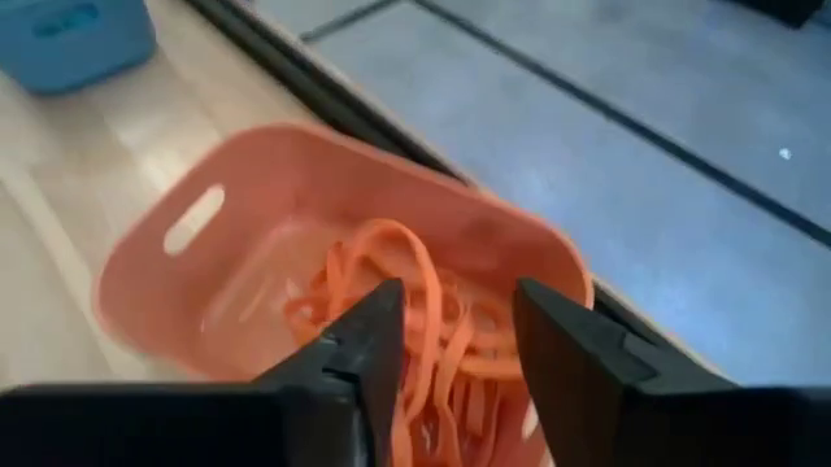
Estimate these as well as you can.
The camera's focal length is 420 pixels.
To sit at the horizontal centre of the frame, the teal basket seen at [73, 40] should move right.
From the camera's view, the hand is located, with respect to the orange basket seen at [191, 296], on the right.
